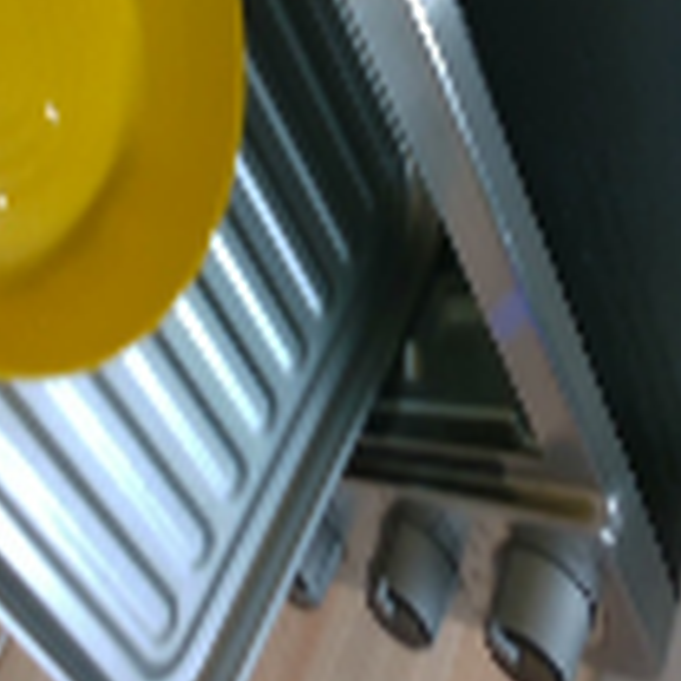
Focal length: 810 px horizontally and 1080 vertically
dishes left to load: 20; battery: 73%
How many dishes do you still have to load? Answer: I have 20 dishes left to load.
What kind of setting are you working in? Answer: It looks like a kitchen, by an appliance with a row of knobs.
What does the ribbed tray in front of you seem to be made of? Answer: Shiny metal
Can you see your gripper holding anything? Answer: No, nothing visibly held
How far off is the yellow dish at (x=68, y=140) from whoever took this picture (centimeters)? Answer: It's roughly 25.3cm from the lens.
